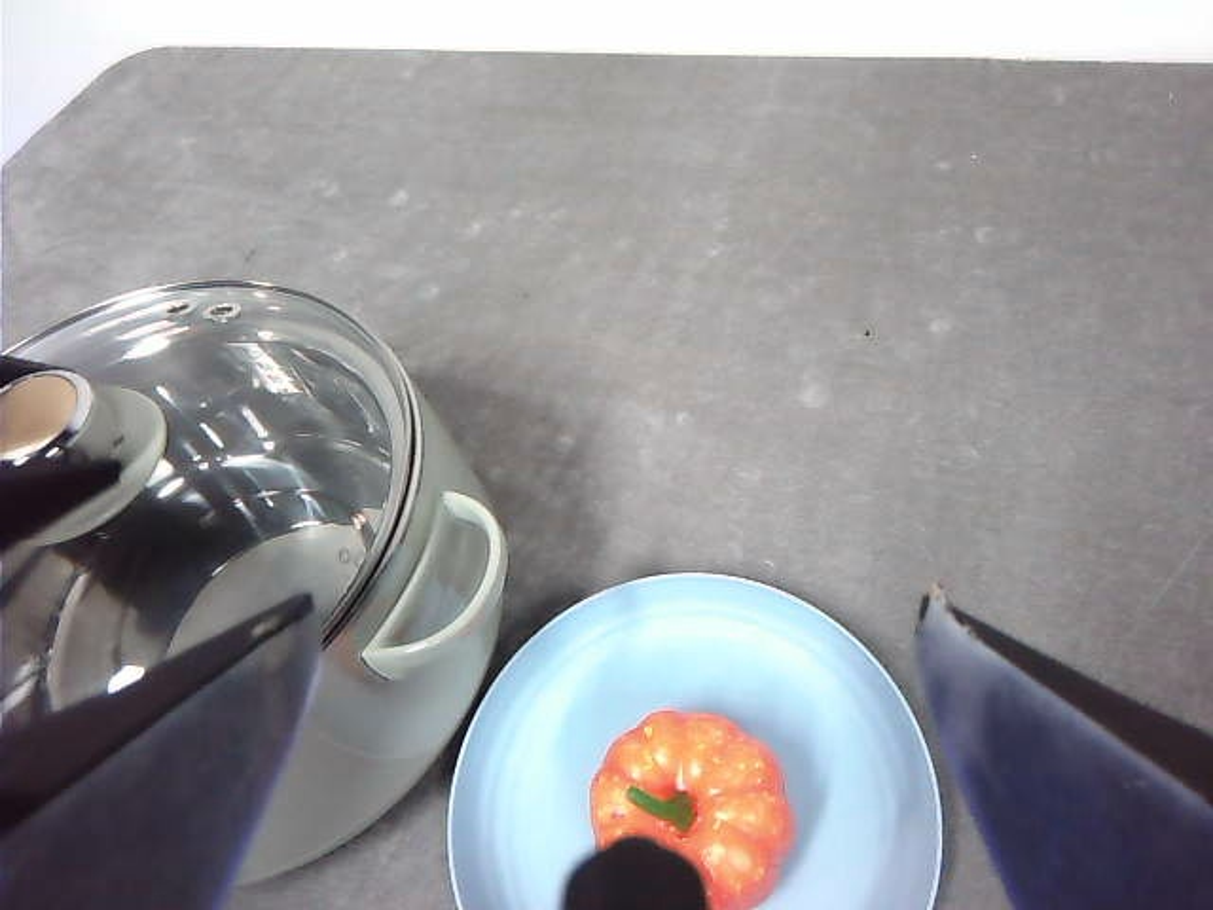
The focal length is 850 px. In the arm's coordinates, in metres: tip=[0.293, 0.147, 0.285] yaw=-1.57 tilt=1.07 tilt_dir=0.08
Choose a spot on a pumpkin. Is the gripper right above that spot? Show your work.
Pumpkin: at (692, 808)
Where the gripper would land: below the image
Offset right in the image ≈ 0.000 m
Offset up in the image ≈ 0.036 m
Image right, in the arm's axes = (cos(yaw), sin(yaw)) = (cos(-1.57), sin(-1.57)) = (0.001, -1.000)
Image up, in the arm's axes = (-sin(yaw), cos(yaw)) = (1.000, 0.001)
Move = offset right * image right + offset up * image up = 0.000 * (0.001, -1.000) + 0.036 * (1.000, 0.001) = (0.036, 0.000) m
Goal = tip + move = (0.293, 0.147) + (0.036, 0.000) = (0.329, 0.147) m
Length of the move = sqrt(0.036^2 + 0.000^2) = 0.036 m
Lined up (within 0.02 m)? 0.036 >= 0.02, so no
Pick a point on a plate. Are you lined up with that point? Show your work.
Plate: at (541, 761)
Where the gripper would land: below the image
Offset right in the image ≈ -0.071 m
Offset up in the image ≈ 0.076 m
Image right, in the arm's axes = (cos(yaw), sin(yaw)) = (cos(-1.57), sin(-1.57)) = (0.001, -1.000)
Image up, in the arm's axes = (-sin(yaw), cos(yaw)) = (1.000, 0.001)
Move = offset right * image right + offset up * image up = -0.071 * (0.001, -1.000) + 0.076 * (1.000, 0.001) = (0.076, 0.071) m
Goal = tip + move = (0.293, 0.147) + (0.076, 0.071) = (0.369, 0.218) m
Length of the move = sqrt(0.076^2 + 0.071^2) = 0.104 m
Lined up (within 0.02 m)? 0.104 >= 0.02, so no
